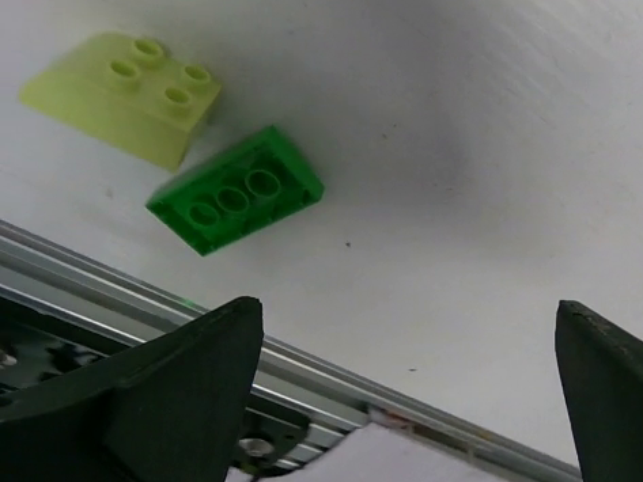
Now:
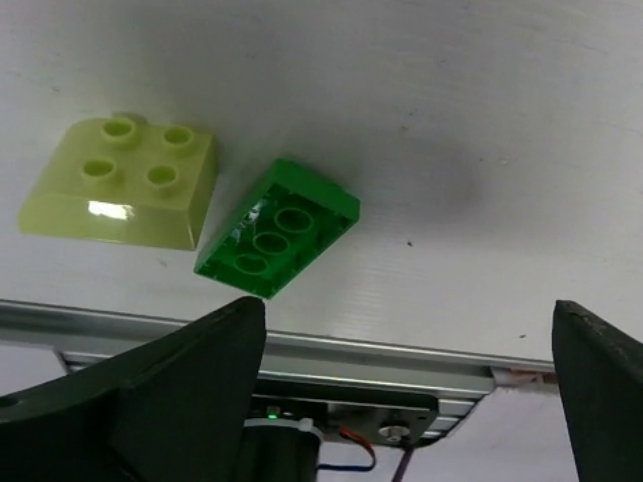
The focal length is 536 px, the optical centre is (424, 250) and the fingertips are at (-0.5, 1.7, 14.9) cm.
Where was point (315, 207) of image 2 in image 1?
[287, 178]
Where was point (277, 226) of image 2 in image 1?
[246, 185]
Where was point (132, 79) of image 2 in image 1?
[177, 13]
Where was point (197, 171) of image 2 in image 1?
[203, 108]
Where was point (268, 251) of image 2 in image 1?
[225, 207]
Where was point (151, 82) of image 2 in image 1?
[192, 22]
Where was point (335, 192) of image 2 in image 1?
[308, 171]
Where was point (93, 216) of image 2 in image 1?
[98, 108]
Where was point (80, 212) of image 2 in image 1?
[89, 101]
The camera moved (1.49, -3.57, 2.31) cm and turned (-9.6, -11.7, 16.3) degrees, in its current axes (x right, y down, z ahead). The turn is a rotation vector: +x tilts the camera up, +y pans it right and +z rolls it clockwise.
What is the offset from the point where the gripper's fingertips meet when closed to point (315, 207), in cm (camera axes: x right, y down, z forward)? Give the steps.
Match in image 1: (287, 178)
Lens distortion: small
Without the rotation = (287, 178) rotated by (9.6, 11.7, -16.3) degrees = (368, 115)
Parallax in y = 115 - 207 = -92 px
Pixels from centre = 115 - 250 = -135 px
Depth = (focal length * move down - pixels from centre * move ahead) / parallax = (536 * (-3.57) - (-135) * 2.31) / (-92) = (-1913.52 - (-311.85)) / (-92) = -1601.67 / (-92) = 17.4 cm
Right of the camera = (x - centre x) * depth / focal length = (315 - 424) * 17.4 / 536 = -3.5 cm
Down from the camera = (y - centre y) * depth / focal length = (207 - 250) * 17.4 / 536 = -1.4 cm
Offset = (right, down, depth) - fingertips = (-3.5, -1.4, 17.4) - (-0.5, 1.7, 14.9) = (-3.0, -3.1, 2.5) cm
If I closed now, would that point be between the fingertips? no
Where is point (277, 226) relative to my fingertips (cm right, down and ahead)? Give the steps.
Match in image 1: (246, 185)
Lens distortion: small
Without the rotation = (246, 185) rotated by (9.6, 11.7, -16.3) degrees = (334, 135)
Parallax in y = 135 - 226 = -91 px
Pixels from centre = 135 - 250 = -115 px
Depth = (focal length * move down - pixels from centre * move ahead) / parallax = (536 * (-3.57) - (-115) * 2.31) / (-91) = (-1913.52 - (-265.65)) / (-91) = -1647.87 / (-91) = 18.1 cm
Right of the camera = (x - centre x) * depth / focal length = (277 - 424) * 18.1 / 536 = -5.0 cm
Down from the camera = (y - centre y) * depth / focal length = (226 - 250) * 18.1 / 536 = -0.8 cm
Offset = (right, down, depth) - fingertips = (-5.0, -0.8, 18.1) - (-0.5, 1.7, 14.9) = (-4.5, -2.5, 3.2) cm
If I closed now, would that point be between the fingertips? no
